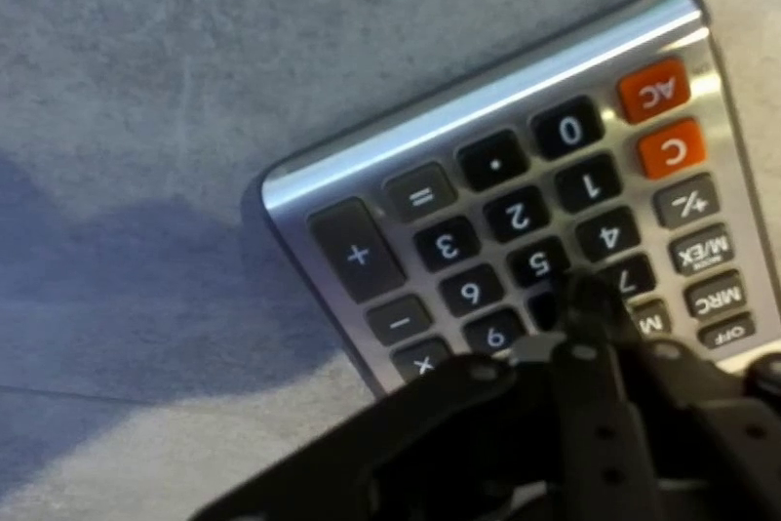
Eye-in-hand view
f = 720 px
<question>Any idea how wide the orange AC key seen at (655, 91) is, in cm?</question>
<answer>1.4cm</answer>
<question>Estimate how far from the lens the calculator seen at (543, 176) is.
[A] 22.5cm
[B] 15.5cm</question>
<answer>B</answer>
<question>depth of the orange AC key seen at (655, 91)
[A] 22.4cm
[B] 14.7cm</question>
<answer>B</answer>
